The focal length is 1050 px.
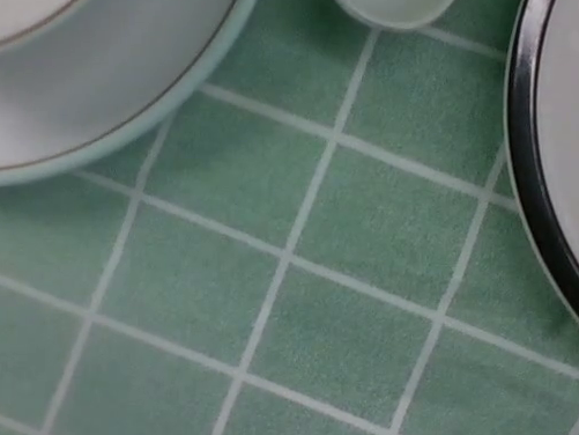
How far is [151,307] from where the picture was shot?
1.026 feet

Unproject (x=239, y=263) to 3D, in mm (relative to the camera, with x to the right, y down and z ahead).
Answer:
(-15, 14, 311)

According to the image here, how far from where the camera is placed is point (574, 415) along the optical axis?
0.31m

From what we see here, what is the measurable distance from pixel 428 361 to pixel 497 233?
0.140 feet

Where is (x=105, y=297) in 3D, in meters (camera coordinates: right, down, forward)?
(-0.055, 0.024, 0.313)

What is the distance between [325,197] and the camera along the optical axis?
12.20 inches

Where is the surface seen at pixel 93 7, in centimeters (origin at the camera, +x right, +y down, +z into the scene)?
(-5.7, -6.1, 30.2)

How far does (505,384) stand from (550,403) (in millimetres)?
14

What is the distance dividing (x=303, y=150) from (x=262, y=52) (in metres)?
0.03

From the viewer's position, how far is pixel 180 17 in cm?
30.1

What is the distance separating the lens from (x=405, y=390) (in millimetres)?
309

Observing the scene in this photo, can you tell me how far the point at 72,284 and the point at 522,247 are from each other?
134 millimetres

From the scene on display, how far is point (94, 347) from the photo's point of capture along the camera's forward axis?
1.029 feet

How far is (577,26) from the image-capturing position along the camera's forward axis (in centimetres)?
29.7

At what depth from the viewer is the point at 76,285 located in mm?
314

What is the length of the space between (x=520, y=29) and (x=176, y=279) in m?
0.12

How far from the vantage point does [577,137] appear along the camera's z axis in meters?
0.30
